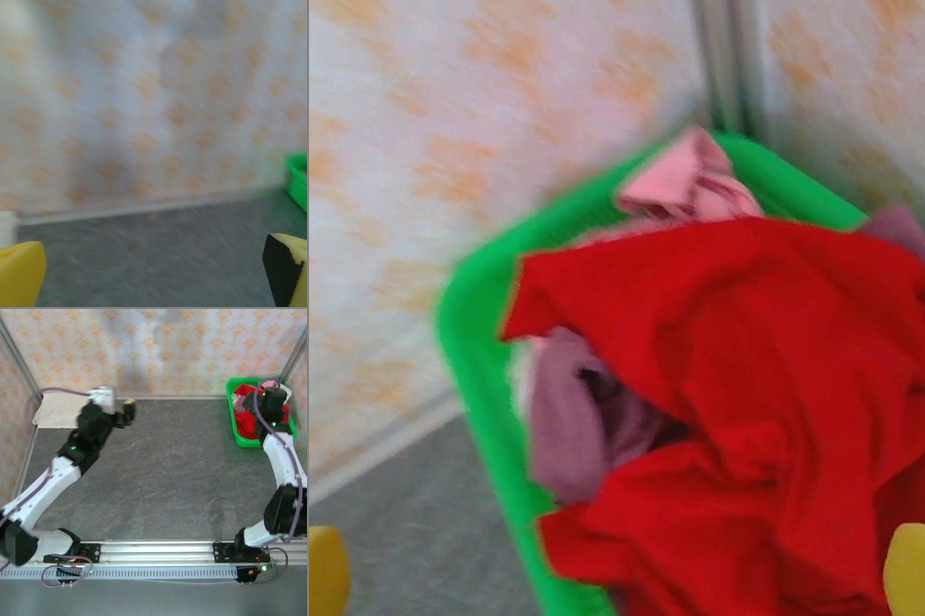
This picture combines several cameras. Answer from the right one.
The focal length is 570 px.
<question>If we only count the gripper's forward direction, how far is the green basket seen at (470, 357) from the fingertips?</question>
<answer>10.3in.</answer>
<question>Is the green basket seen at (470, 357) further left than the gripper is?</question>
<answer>Yes.</answer>
